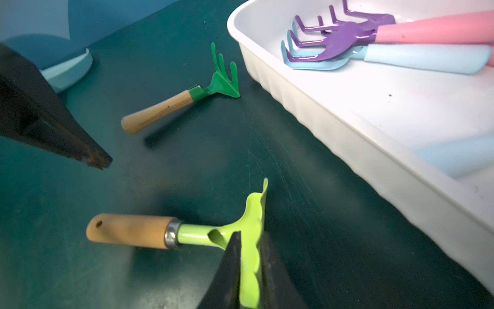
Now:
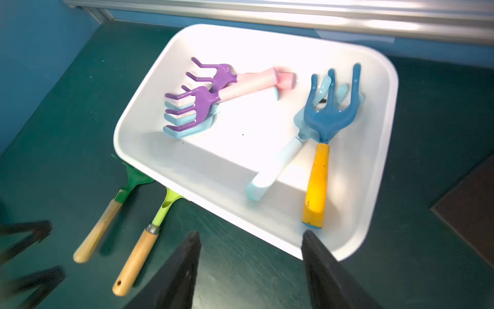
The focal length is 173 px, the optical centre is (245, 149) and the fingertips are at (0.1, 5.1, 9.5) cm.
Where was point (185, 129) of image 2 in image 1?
[301, 62]
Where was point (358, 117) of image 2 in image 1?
out of view
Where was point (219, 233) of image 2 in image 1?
[304, 203]
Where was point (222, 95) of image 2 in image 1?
[382, 32]
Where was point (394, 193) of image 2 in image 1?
out of view
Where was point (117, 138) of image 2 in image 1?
[234, 18]
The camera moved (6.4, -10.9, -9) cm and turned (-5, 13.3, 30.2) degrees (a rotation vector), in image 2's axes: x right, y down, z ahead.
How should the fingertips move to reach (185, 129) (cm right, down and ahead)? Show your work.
In image 1: (301, 62)
Lens distortion: small
Without the rotation = (301, 62) rotated by (5, -13.3, -30.2) degrees = (206, 37)
Parallax in y = 37 - 129 = -92 px
Pixels from centre = 37 - 149 = -112 px
Depth = (focal length · move down - pixels from centre · move ahead) / parallax = (173 · (-10.9) - (-112) · (-9)) / (-92) = (-1885.7 - 1008) / (-92) = -2893.7 / (-92) = 31.5 cm
Right of the camera ≈ -11.0 cm
Down from the camera ≈ -3.4 cm
From the fingertips = (right, down, depth) - fingertips = (-11.0, -3.4, 31.5) - (0.1, 5.1, 9.5) = (-11.1, -8.5, 22.0) cm
Would closing now pinch that exact spot? no
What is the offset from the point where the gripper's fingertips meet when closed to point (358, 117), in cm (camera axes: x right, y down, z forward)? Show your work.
In image 1: out of view, so can't triangulate
Estimated depth ≈ 26.2 cm
Right of the camera ≈ 17.1 cm
Down from the camera ≈ -4.6 cm
From the fingertips = (right, down, depth) - fingertips = (17.1, -4.6, 26.2) - (0.1, 5.1, 9.5) = (17.0, -9.7, 16.7) cm
Would closing now pinch that exact spot? no
